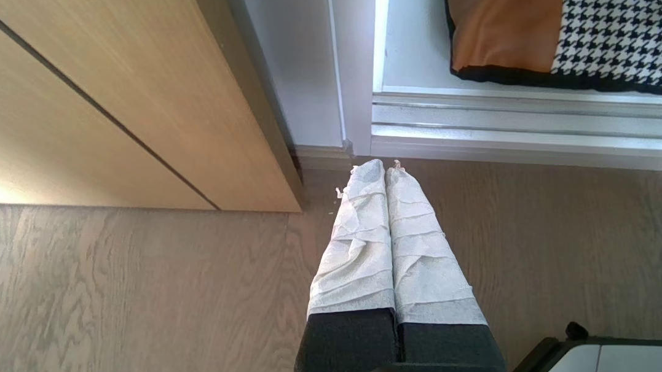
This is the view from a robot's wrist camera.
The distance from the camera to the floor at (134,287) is 72.3 centimeters.
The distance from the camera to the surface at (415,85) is 76.7 centimeters.
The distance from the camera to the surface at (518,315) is 67.8 centimeters.
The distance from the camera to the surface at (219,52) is 32.0 centimeters.
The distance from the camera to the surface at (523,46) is 65.5 centimeters.
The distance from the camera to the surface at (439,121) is 73.6 centimeters.
